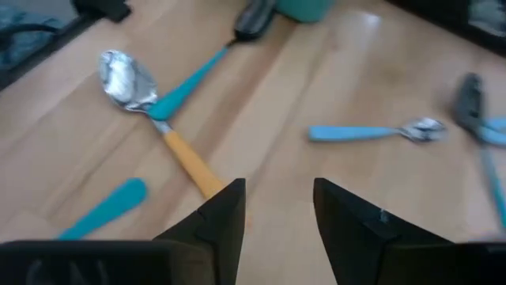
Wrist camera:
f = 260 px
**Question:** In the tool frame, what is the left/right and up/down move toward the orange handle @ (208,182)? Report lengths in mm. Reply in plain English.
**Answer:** It's 48 millimetres left and 46 millimetres down in the gripper's frame.

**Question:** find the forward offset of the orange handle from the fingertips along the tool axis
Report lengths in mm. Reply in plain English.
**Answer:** That'd be 87 millimetres.

